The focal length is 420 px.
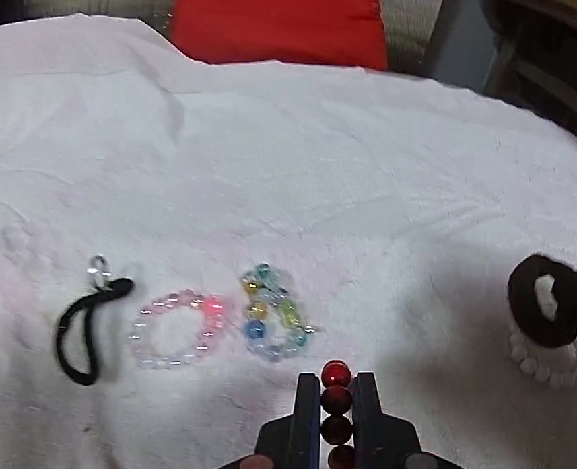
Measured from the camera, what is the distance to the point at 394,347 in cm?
19.9

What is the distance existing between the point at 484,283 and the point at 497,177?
171mm

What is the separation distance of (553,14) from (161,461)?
88.2 cm

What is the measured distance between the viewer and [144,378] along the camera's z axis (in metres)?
0.179

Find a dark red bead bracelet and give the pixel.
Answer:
(335, 410)

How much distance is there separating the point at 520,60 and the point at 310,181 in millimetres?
965

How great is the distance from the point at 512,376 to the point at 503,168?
26.1 cm

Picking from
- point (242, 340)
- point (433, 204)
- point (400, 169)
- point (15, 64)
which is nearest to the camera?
point (242, 340)

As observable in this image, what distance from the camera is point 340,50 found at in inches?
26.99

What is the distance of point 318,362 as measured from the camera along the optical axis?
0.626 feet

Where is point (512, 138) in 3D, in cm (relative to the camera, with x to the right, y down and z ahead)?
(27.9, -13.0, 46.3)

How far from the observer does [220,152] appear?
334 millimetres

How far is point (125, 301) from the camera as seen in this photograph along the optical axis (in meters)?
0.208

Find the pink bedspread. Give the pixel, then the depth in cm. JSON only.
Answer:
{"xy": [397, 194], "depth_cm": 30.7}

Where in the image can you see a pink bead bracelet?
[178,332]

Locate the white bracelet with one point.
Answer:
[552, 372]

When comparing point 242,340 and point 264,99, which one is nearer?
point 242,340

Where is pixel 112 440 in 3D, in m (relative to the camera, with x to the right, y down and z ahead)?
(-0.079, 0.086, 0.153)

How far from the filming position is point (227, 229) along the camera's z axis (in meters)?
0.253

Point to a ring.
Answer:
(87, 328)

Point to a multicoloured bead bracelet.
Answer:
(273, 315)

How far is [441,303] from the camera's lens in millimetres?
223

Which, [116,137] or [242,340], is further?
[116,137]
